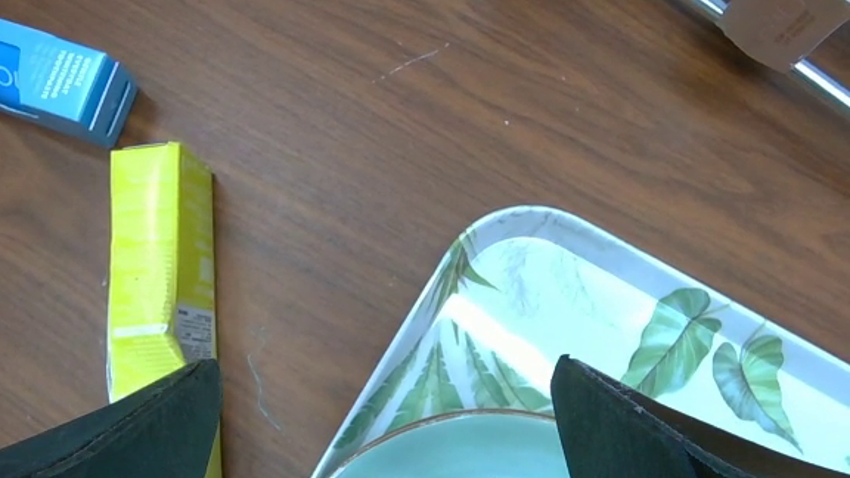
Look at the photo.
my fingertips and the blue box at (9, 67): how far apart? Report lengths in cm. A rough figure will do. 26 cm.
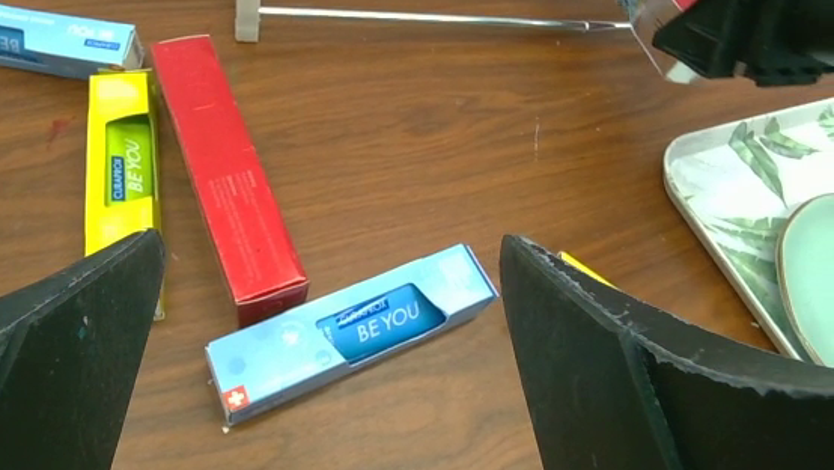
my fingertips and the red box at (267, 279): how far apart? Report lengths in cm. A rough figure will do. 17 cm.
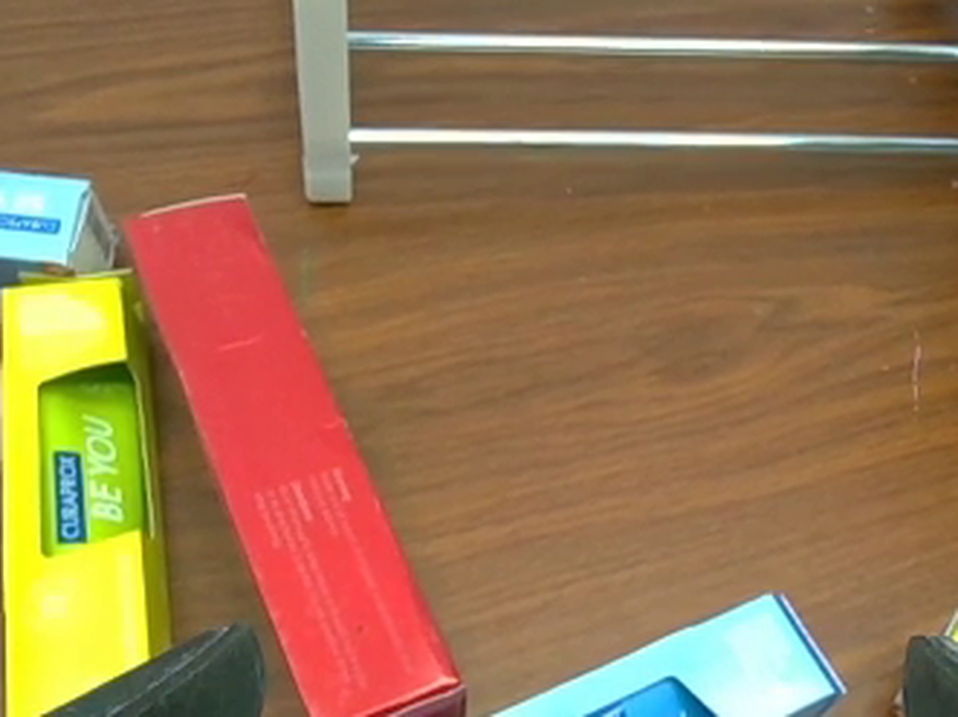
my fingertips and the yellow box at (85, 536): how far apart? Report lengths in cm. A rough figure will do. 23 cm.
